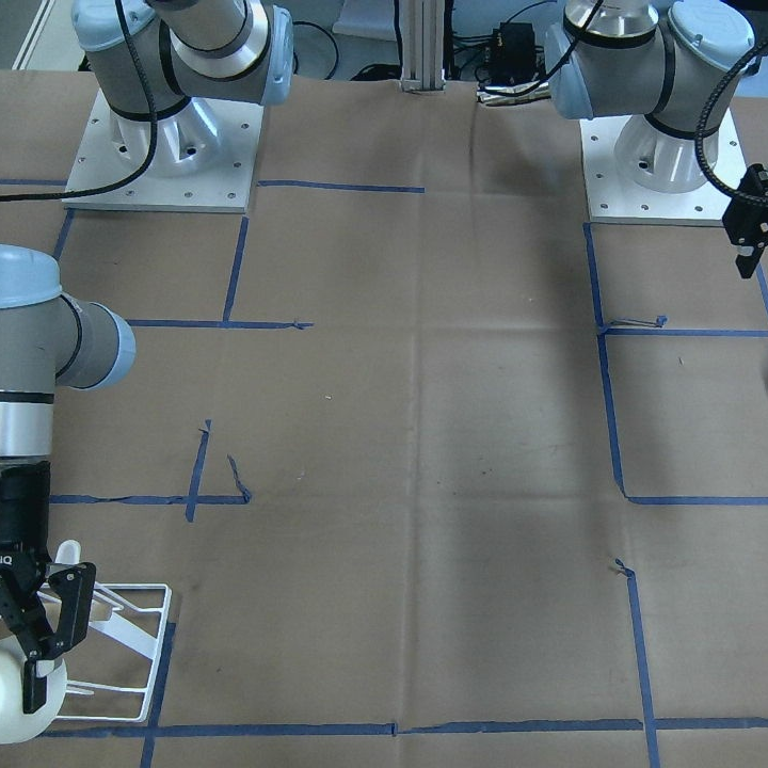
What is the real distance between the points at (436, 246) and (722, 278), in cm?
40.2
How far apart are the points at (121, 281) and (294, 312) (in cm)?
23.7
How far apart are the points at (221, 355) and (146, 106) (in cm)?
34.8
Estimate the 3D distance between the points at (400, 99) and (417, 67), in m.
0.054
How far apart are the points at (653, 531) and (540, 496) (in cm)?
13.4
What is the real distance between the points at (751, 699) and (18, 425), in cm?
71.4
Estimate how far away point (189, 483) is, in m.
0.853
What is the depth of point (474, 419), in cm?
90.8
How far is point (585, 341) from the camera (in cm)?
97.9
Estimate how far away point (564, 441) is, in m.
0.901
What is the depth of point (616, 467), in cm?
88.9
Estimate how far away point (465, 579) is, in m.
0.810
